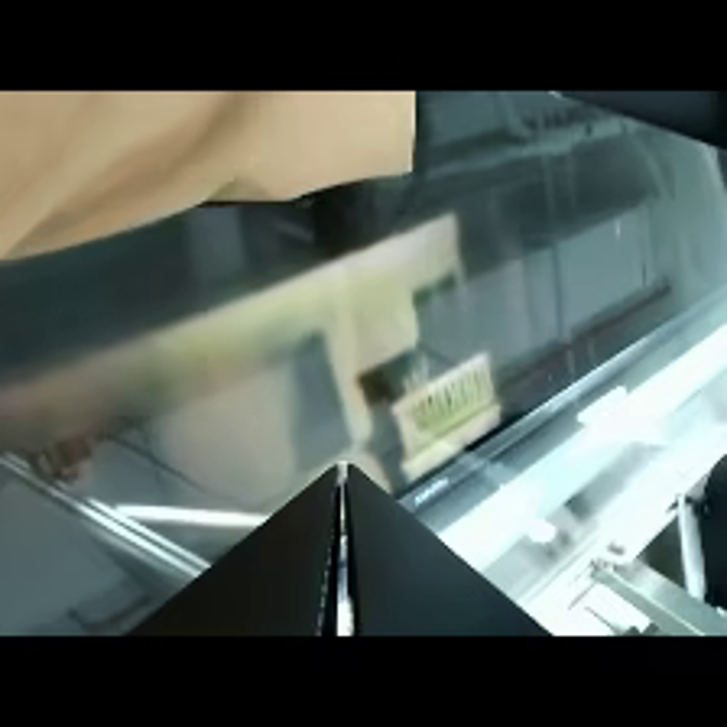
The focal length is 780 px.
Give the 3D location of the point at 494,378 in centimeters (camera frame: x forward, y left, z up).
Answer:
(53.6, -10.7, -0.1)

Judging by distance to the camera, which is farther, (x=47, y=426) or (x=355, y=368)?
(x=355, y=368)

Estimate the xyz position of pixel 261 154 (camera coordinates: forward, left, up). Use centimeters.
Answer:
(34.1, 3.4, 9.7)

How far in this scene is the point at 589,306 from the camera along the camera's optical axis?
1.955 ft

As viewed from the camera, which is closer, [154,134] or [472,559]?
[154,134]

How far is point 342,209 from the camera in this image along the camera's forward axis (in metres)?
0.426

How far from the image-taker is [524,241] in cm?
53.4

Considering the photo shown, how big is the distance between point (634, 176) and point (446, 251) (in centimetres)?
21.6

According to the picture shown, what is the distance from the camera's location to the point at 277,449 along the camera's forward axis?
1.393ft

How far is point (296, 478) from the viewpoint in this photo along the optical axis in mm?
436

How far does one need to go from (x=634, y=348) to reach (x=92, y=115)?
47.9 centimetres

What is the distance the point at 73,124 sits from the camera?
29.5cm

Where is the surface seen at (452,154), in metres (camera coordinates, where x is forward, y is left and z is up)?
(0.474, -0.069, 0.135)

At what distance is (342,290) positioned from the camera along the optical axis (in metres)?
0.438

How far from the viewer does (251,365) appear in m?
0.403

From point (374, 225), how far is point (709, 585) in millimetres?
445

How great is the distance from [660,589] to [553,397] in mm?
148

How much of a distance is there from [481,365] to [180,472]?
0.765 ft

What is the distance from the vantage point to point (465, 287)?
19.90 inches

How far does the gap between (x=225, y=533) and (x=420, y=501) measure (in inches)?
5.40

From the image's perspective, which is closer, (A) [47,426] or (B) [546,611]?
(A) [47,426]
